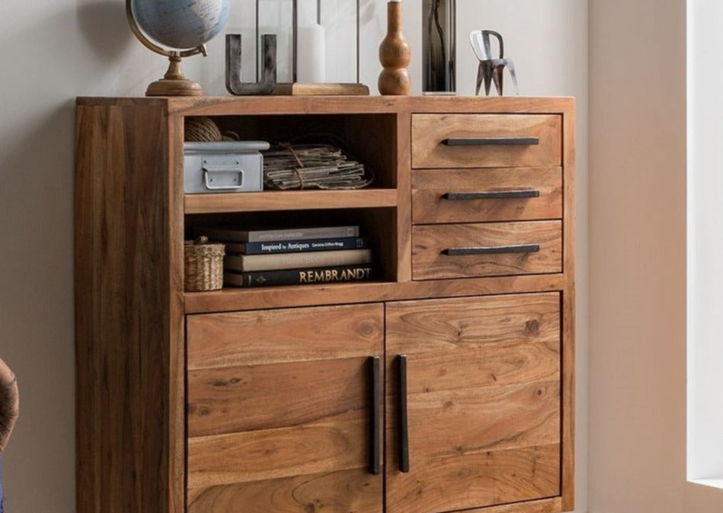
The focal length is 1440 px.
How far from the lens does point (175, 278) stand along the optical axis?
8.64 feet

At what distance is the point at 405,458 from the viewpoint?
2876 millimetres

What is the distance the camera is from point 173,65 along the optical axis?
114 inches

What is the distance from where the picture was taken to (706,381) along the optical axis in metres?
3.31

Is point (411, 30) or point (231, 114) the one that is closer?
point (231, 114)

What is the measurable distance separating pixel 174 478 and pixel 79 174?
2.16 feet

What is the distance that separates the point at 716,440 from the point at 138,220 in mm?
1477

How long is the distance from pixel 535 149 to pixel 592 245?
0.58m

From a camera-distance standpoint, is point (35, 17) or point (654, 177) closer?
point (35, 17)

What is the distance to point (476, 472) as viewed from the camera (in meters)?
2.99

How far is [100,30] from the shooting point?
292 cm

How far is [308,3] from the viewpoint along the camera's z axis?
300 cm

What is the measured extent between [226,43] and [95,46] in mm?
268

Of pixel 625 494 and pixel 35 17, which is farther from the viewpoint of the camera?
pixel 625 494

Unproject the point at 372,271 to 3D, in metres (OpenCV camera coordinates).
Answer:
(0.02, 0.03, 2.94)

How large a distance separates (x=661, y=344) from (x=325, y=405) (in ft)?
3.12

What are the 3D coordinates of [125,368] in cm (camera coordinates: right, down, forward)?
(-46, 22, 277)

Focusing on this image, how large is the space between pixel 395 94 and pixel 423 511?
2.86 feet

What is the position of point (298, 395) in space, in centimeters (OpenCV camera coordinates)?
(-12, 27, 277)

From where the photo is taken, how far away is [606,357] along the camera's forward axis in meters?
3.51

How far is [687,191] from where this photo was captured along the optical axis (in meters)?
3.27
